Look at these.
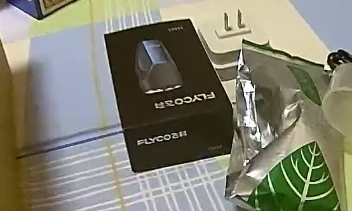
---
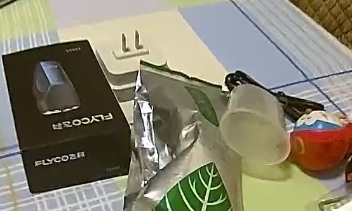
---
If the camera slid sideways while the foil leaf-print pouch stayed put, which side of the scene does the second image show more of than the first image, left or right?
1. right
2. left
1
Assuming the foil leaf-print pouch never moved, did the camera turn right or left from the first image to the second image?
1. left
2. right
2
